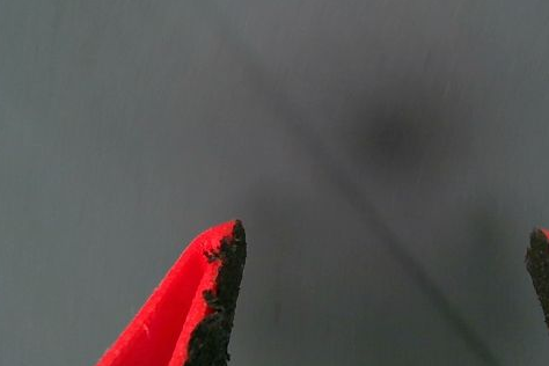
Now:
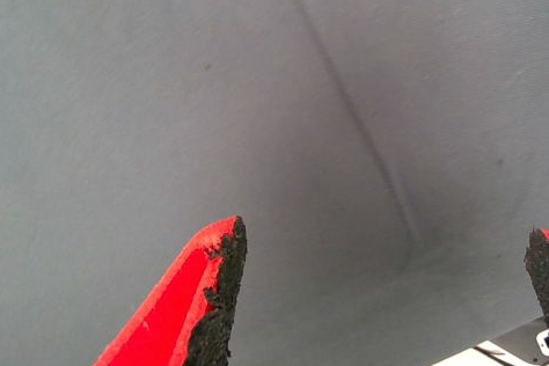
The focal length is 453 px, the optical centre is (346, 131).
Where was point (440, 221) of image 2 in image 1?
out of view
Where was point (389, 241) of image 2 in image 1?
out of view
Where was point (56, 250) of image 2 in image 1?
out of view
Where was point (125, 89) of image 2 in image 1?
out of view
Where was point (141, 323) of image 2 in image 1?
on the gripper
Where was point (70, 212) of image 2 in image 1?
out of view
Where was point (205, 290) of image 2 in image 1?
on the gripper
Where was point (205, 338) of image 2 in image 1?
on the gripper
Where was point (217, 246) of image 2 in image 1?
on the gripper
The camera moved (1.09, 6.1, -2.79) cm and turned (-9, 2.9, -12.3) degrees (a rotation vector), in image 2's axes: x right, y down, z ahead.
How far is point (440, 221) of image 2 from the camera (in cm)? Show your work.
Same point in image 1: out of view, so can't triangulate
Depth by eye ≈ 20.3 cm
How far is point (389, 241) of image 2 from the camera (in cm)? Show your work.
Same point in image 1: out of view, so can't triangulate
Depth by eye ≈ 20.4 cm
